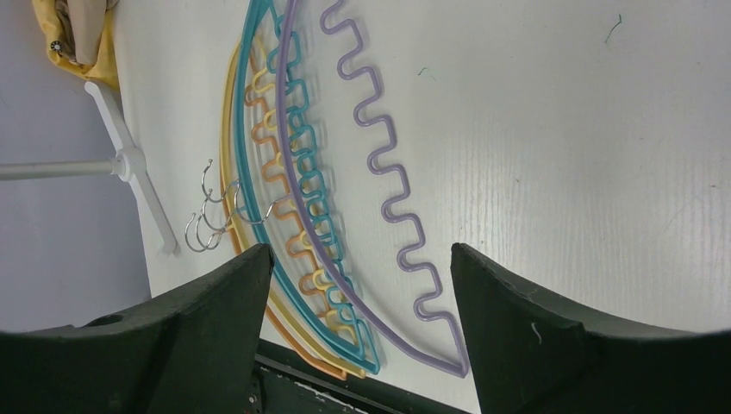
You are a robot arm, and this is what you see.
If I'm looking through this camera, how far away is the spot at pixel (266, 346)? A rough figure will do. The spot at pixel (266, 346) sits about 20 inches away.
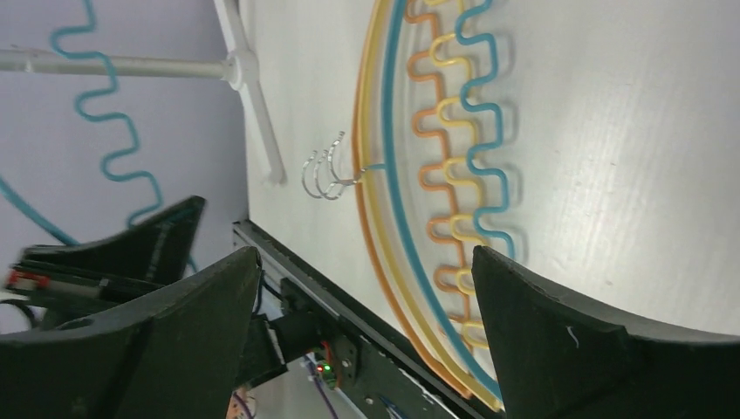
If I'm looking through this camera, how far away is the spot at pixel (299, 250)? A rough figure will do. The spot at pixel (299, 250) sits about 22 inches away.
